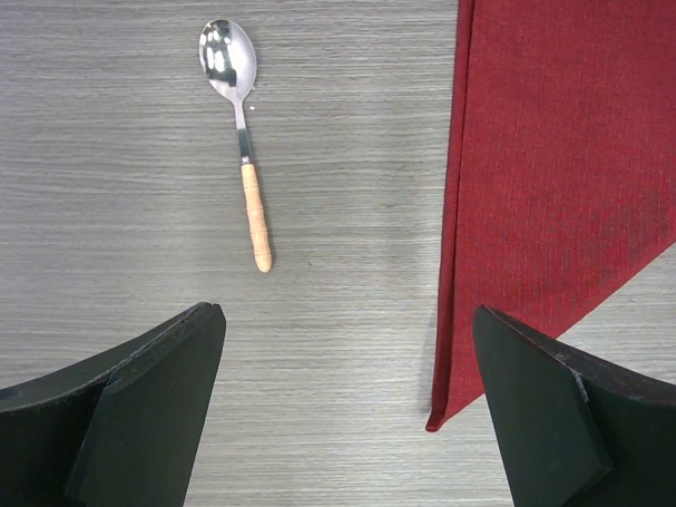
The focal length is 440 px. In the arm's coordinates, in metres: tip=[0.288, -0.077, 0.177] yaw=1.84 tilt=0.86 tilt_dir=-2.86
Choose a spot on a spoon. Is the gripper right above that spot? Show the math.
Spoon: at (228, 61)
Where the gripper would land: (352, 285)
Offset right in the image: about -0.082 m
Offset up in the image: about 0.148 m
Image right, in the arm's axes = (cos(yaw), sin(yaw)) = (cos(1.84), sin(1.84)) = (-0.266, 0.964)
Image up, in the arm's axes = (-sin(yaw), cos(yaw)) = (-0.964, -0.266)
Move = offset right * image right + offset up * image up = -0.082 * (-0.266, 0.964) + 0.148 * (-0.964, -0.266) = (-0.121, -0.118) m
Goal = tip + move = (0.288, -0.077) + (-0.121, -0.118) = (0.167, -0.195) m
Distance to move = sqrt((-0.121)^2 + (-0.118)^2) = 0.169 m
Lined up (within 0.02 m)? 0.169 >= 0.02, so no
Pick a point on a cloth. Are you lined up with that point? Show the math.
Cloth: at (580, 156)
Where the gripper would land: (352, 285)
Offset right in the image: about 0.158 m
Offset up in the image: about 0.091 m
Image right, in the arm's axes = (cos(yaw), sin(yaw)) = (cos(1.84), sin(1.84)) = (-0.266, 0.964)
Image up, in the arm's axes = (-sin(yaw), cos(yaw)) = (-0.964, -0.266)
Move = offset right * image right + offset up * image up = 0.158 * (-0.266, 0.964) + 0.091 * (-0.964, -0.266) = (-0.130, 0.128) m
Goal = tip + move = (0.288, -0.077) + (-0.130, 0.128) = (0.158, 0.051) m
Distance to move = sqrt((-0.130)^2 + 0.128^2) = 0.182 m
Lined up (within 0.02 m)? 0.182 >= 0.02, so no
